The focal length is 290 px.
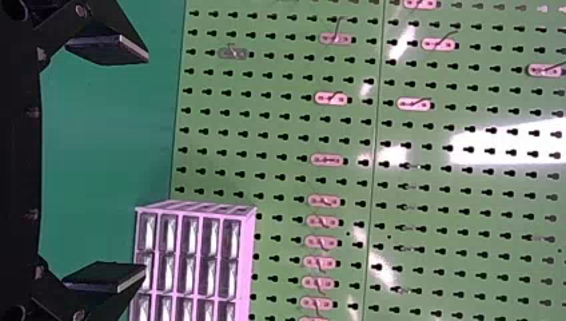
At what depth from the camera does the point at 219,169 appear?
711 mm

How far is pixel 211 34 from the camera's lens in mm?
743

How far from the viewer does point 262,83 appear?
71.2 centimetres

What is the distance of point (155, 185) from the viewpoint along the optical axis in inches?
25.42

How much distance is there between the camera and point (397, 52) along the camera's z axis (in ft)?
2.289

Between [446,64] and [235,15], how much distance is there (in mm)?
540

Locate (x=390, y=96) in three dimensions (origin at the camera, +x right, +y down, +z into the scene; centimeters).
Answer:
(26.2, -15.9, 69.7)

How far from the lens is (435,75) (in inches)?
27.26

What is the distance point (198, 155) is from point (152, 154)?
0.118 meters

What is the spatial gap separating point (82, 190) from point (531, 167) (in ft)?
3.035

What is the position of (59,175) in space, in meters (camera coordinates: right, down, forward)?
(-0.297, 0.018, 0.380)

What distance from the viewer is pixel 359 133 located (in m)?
0.698

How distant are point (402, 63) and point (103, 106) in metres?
0.643

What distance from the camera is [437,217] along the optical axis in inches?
27.03

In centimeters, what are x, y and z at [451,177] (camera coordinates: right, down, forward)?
(40.6, 3.5, 68.6)

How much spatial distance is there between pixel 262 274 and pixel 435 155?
509 mm

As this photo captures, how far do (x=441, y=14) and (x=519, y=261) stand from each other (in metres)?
0.620

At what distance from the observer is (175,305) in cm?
56.0
